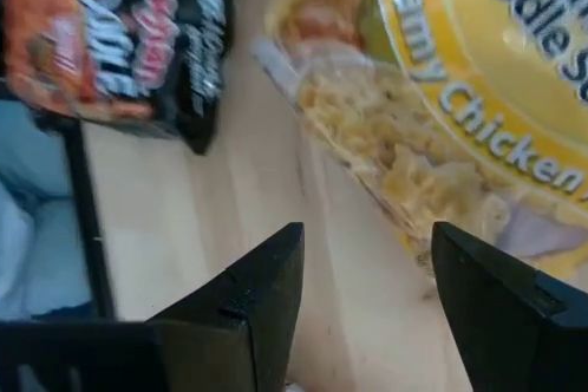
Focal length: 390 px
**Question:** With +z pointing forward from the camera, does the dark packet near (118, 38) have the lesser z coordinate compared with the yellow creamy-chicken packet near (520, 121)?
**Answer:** no

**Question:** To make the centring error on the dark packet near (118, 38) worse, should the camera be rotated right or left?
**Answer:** right

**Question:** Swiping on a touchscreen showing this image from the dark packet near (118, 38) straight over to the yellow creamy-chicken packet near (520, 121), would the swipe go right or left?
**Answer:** right

